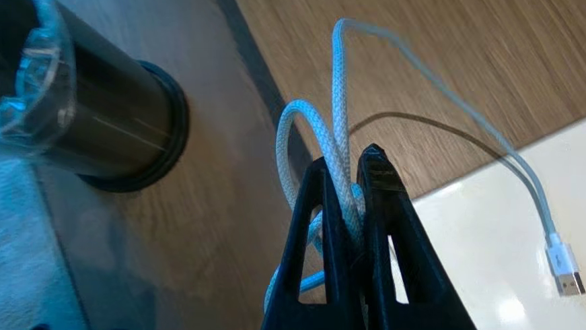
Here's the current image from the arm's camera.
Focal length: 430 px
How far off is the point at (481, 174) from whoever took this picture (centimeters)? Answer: 26.6 centimeters.
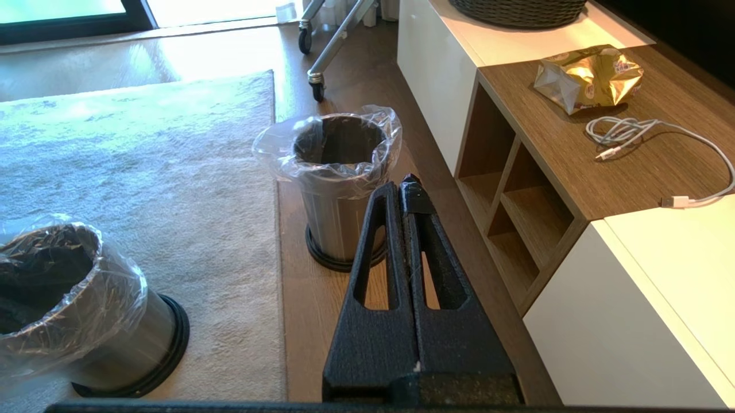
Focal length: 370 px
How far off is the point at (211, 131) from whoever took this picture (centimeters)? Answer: 125.1 centimeters.
